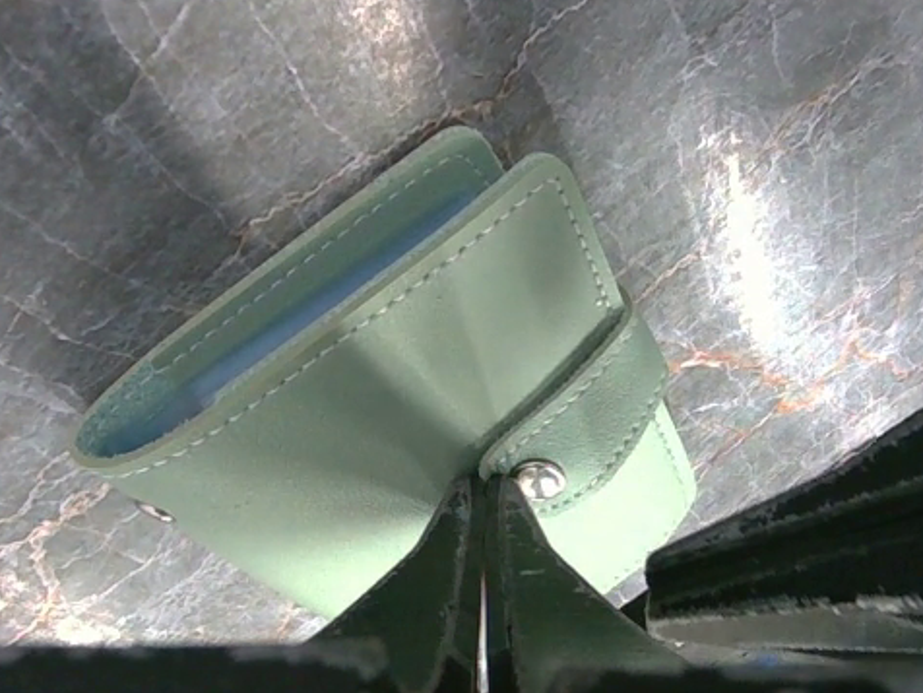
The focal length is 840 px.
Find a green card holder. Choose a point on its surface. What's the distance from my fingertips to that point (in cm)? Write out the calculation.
Where the fingertips would meet: at (485, 498), depth ~ 14.9 cm
Green card holder: at (429, 375), depth ~ 12.6 cm
Ahead = object depth - fingertip depth = 12.6 - 14.9 = -2.3 cm
Right of the fingertips ~ -0.8 cm
Down from the fingertips ~ -2.1 cm
Distance = sqrt(ahead**2 + right**2 + down**2) = sqrt((-2.3)**2 + (-0.8)**2 + (-2.1)**2) = 3.2 cm
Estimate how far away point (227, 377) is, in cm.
12.4
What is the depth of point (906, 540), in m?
0.097
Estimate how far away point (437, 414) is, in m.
0.132
